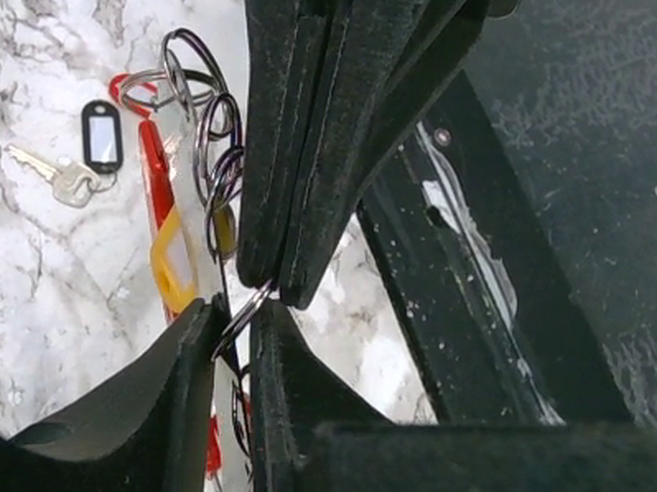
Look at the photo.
Should the camera pan right to bring the silver key at pixel (55, 173) to the centre of the shot? no
If this image were projected onto a see-through screen, is the black tag at pixel (99, 137) on the right or left for viewers behind the screen? right
